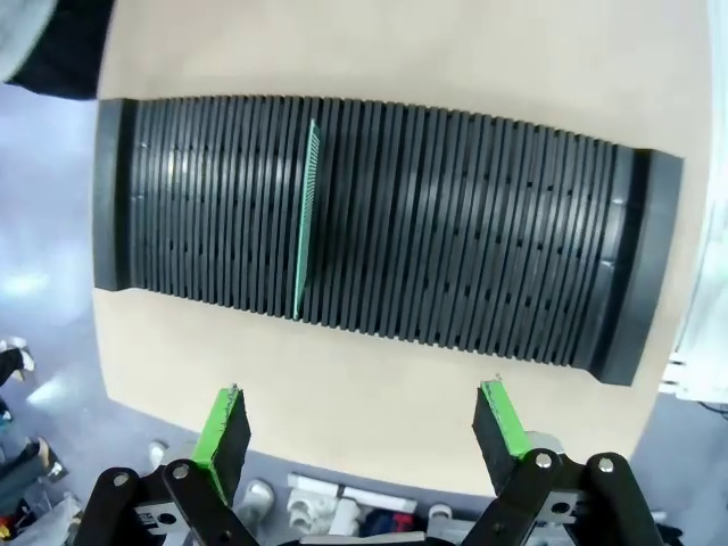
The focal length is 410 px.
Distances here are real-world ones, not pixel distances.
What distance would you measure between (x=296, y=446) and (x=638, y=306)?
0.332 meters

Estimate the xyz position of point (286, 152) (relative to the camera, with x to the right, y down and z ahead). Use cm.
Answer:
(-5.9, -9.7, 30.2)

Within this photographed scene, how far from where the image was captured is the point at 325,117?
28.9cm

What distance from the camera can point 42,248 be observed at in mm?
1461

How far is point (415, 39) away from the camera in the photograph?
0.931 ft

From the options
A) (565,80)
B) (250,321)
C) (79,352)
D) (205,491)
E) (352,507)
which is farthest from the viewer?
(79,352)

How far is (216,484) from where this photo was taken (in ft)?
0.319

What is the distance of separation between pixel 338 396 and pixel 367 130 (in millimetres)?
224

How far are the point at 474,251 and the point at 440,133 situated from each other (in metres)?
0.089

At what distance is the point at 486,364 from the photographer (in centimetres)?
31.9

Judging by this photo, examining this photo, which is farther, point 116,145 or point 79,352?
point 79,352

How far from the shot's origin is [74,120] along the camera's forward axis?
1274 mm

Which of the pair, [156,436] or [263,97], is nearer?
[263,97]

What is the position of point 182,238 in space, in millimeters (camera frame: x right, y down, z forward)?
(-155, -35, 331)

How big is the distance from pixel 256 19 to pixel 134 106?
132mm

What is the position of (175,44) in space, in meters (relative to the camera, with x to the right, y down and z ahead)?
(-0.176, -0.220, 0.316)

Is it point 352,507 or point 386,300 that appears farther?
point 352,507

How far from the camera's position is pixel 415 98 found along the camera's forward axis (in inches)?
11.61

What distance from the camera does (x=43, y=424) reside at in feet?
5.835

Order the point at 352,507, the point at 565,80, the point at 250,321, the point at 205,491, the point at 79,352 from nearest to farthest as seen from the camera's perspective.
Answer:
the point at 205,491
the point at 565,80
the point at 250,321
the point at 352,507
the point at 79,352

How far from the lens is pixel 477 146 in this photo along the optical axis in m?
0.273

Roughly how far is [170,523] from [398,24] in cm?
34.0

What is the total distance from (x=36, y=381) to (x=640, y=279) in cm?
250.8
